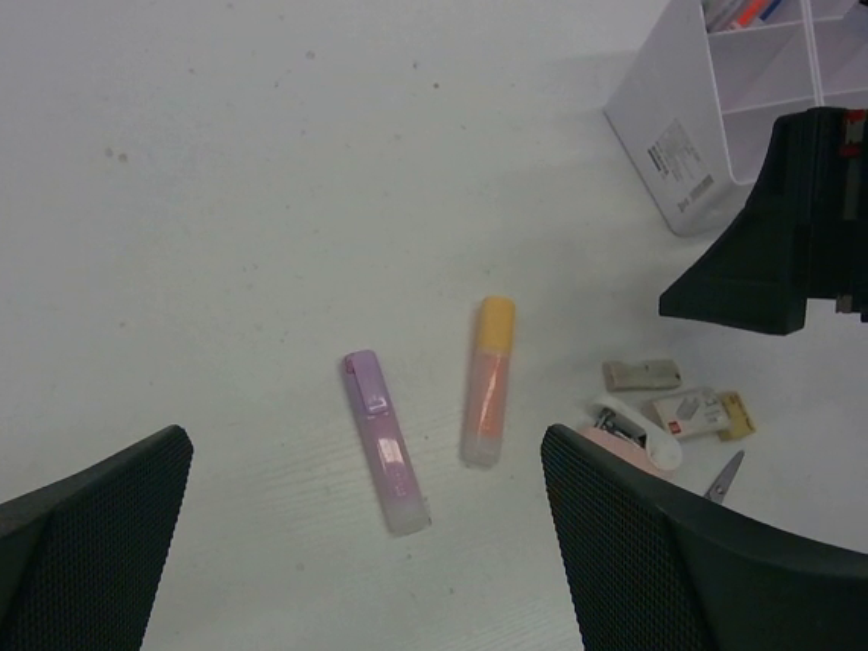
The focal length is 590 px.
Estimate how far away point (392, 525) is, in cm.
35.8
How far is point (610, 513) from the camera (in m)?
0.108
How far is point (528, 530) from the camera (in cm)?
37.5
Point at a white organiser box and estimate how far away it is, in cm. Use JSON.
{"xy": [696, 105], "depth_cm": 43.0}
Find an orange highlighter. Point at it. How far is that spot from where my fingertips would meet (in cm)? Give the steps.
Where the fingertips would meet: pixel (358, 467), depth ≈ 14.8 cm
Orange highlighter: pixel (497, 312), depth ≈ 40.9 cm
Ahead = object depth − fingertip depth = 40.9 − 14.8 = 26.1 cm
Right of the fingertips ≈ 8.2 cm
Down from the fingertips ≈ -6.4 cm
Distance = √(ahead² + right² + down²) = √(26.1² + 8.2² + (-6.4)²) = 28.1 cm
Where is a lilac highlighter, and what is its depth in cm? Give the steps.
Location: (403, 505)
Opposite edges: (353, 353), (412, 533)
Apparent span = √((412 − 353)² + (533 − 353)²) = 189 px
True span ≈ 11.8 cm
Depth = focal length × true span ÷ apparent span = 590 × 11.8 ÷ 189 = 36.8 cm
